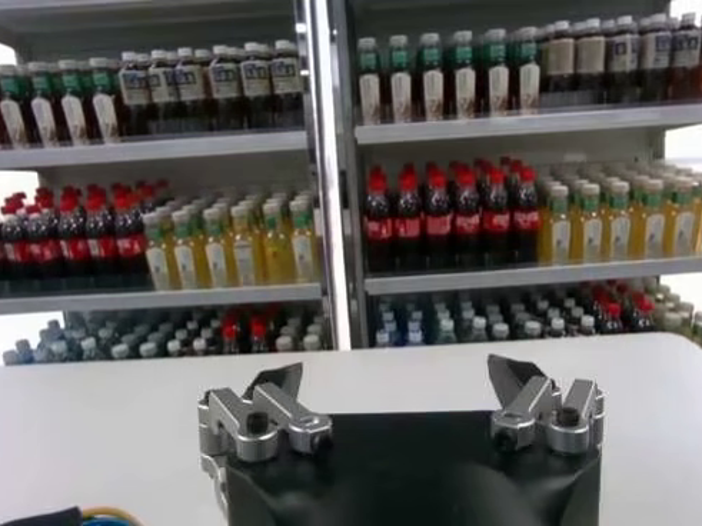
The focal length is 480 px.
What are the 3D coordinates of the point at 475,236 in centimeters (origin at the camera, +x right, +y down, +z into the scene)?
(30.1, -6.3, 112.6)

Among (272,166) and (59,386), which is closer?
(59,386)

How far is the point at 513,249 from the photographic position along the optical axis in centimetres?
113.4

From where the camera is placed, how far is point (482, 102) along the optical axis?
110.1 centimetres

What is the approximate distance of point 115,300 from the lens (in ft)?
3.953

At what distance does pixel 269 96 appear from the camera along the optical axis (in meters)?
1.134

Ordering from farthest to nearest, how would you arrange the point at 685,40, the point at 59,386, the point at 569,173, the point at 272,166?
the point at 272,166
the point at 569,173
the point at 685,40
the point at 59,386

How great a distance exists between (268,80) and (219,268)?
18.11 inches

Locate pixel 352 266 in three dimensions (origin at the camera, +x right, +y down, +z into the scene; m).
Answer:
(0.005, 0.009, 1.093)

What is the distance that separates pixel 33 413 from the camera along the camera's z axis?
0.545m

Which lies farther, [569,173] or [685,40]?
[569,173]

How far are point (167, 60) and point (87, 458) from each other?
3.125 ft

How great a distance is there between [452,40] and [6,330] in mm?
2024

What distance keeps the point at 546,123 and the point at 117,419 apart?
98.4 cm

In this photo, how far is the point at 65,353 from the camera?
127.0cm

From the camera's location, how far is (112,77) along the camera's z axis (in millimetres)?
1149

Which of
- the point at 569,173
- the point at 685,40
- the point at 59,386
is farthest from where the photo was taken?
the point at 569,173

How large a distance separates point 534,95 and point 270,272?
2.472ft

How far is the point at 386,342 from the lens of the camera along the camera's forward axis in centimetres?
119.3

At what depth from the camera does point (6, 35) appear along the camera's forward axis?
4.536ft

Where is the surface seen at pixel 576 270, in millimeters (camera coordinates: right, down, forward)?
(539, 19, 1090)

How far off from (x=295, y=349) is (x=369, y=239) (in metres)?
0.353

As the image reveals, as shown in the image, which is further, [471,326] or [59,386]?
[471,326]
